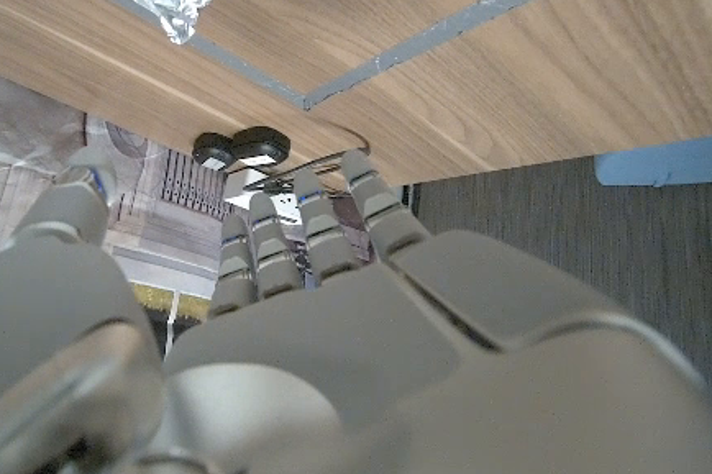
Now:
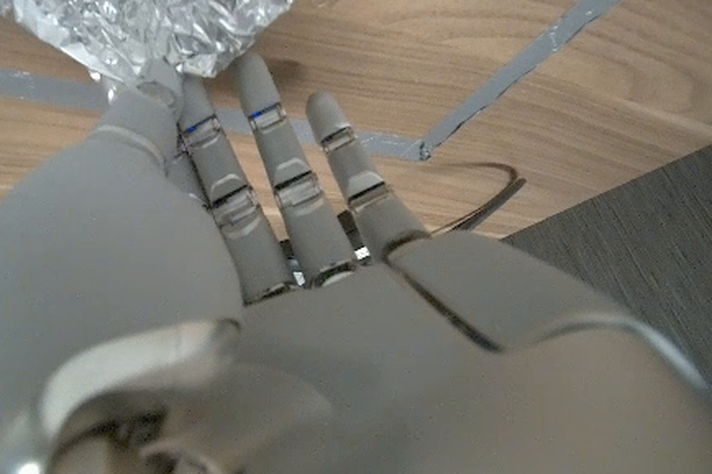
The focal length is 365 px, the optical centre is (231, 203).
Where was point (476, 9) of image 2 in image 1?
[331, 29]
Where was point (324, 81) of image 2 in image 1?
[242, 32]
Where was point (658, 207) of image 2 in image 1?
[530, 228]
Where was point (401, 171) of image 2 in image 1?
[292, 112]
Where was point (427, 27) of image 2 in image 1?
[303, 27]
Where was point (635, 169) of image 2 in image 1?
[443, 171]
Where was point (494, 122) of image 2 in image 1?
[350, 102]
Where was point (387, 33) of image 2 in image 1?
[280, 21]
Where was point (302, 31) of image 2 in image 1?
out of view
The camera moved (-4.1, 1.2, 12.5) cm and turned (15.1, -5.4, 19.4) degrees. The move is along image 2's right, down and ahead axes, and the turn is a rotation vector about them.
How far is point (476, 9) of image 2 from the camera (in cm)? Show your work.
In image 1: (331, 29)
Lens distortion: small, but non-square pixels can throw off triangulation
Depth ≈ 16.4 cm
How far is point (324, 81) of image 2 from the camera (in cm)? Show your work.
In image 1: (242, 32)
Lens distortion: small, but non-square pixels can throw off triangulation
Depth ≈ 19.4 cm
